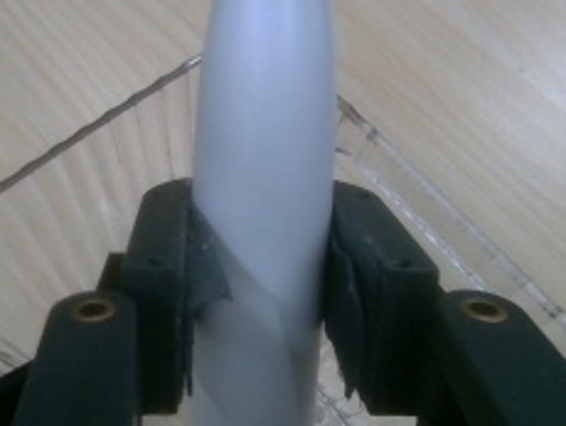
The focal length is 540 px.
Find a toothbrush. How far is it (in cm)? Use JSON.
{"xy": [262, 168], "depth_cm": 8.3}
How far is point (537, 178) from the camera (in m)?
0.23
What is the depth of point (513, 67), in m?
0.26
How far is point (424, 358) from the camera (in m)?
0.07
